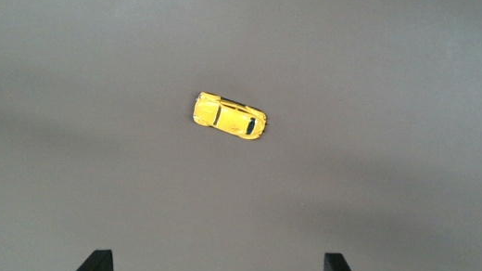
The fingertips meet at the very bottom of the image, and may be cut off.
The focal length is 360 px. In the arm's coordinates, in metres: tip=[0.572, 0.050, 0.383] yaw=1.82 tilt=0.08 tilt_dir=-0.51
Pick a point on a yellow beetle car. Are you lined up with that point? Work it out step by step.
Yellow beetle car: at (234, 118)
Spot straight below the gripper: (248, 128)
Error right in the image: about -0.021 m
Error up in the image: about 0.015 m
Image right, in the arm's axes = (cos(yaw), sin(yaw)) = (cos(1.82), sin(1.82)) = (-0.247, 0.969)
Image up, in the arm's axes = (-sin(yaw), cos(yaw)) = (-0.969, -0.247)
Move = error right * image right + error up * image up = -0.021 * (-0.247, 0.969) + 0.015 * (-0.969, -0.247) = (-0.009, -0.024) m
New position = tip + move = (0.572, 0.050) + (-0.009, -0.024) = (0.563, 0.026) m
Distance to move = sqrt((-0.009)^2 + (-0.024)^2) = 0.026 m
Lined up (within 0.02 m)? 0.026 >= 0.02, so no
